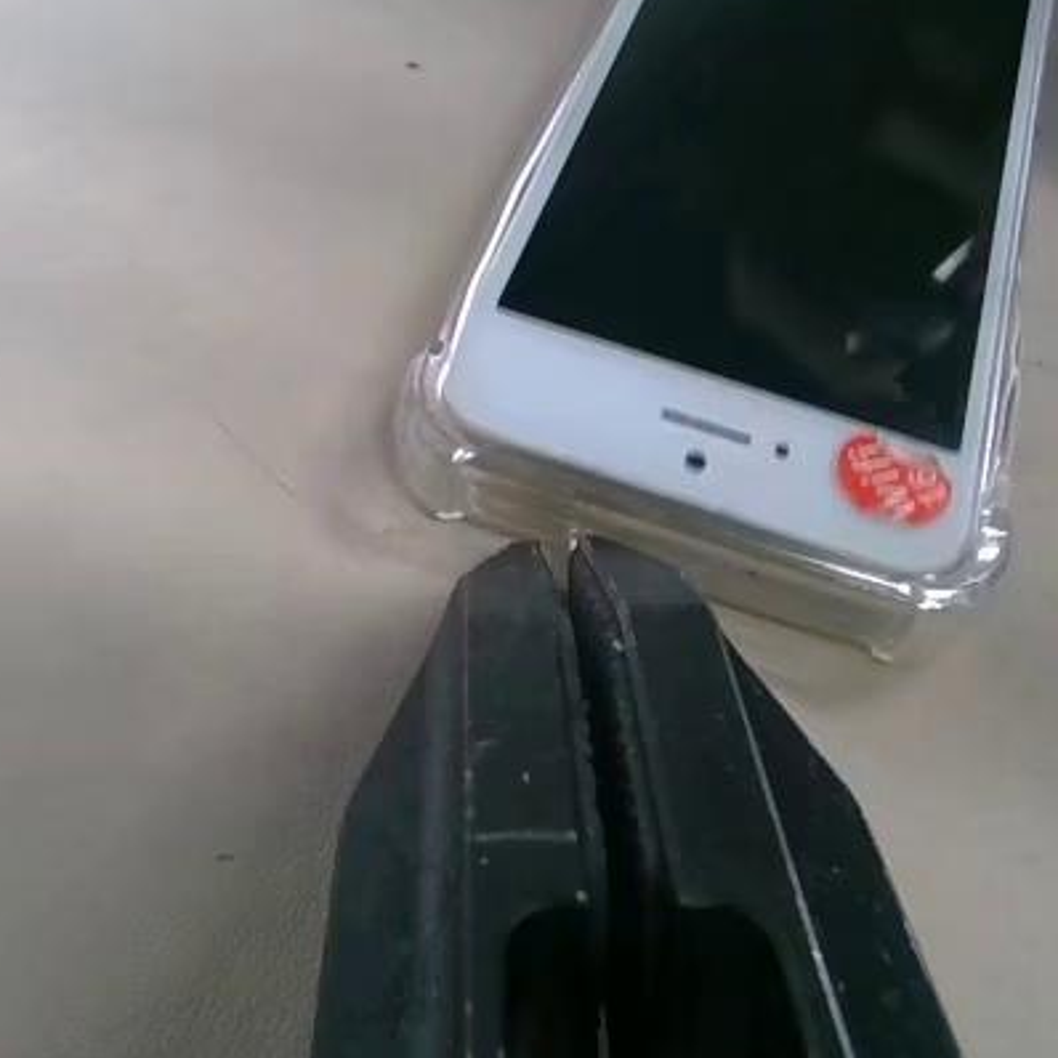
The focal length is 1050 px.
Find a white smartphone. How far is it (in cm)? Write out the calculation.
Position in the image: (737, 309)
Opposite edges: (542, 136), (1013, 258)
Apparent span = √((1013 - 542)² + (258 - 136)²) = 487 px
Real span ≈ 5.6 cm
Distance from the camera = focal length × real span / apparent span = 1050 × 5.6 / 487 = 12.1 cm
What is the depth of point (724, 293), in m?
0.115
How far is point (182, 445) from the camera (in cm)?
11.2
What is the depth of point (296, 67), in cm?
14.1
